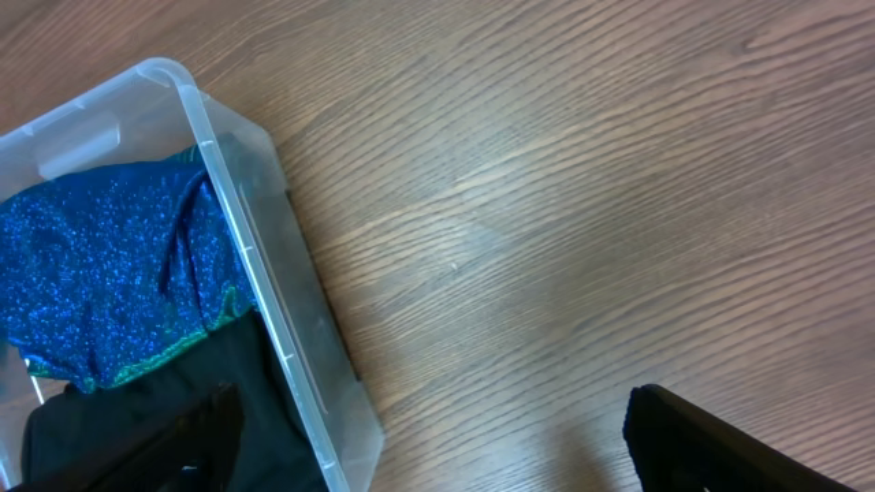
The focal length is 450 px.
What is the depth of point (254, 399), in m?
0.32
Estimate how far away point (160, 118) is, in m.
0.37
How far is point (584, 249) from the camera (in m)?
0.40
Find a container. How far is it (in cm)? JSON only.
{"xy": [144, 115], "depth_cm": 36.4}
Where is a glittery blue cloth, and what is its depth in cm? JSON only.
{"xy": [123, 274], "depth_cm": 34.2}
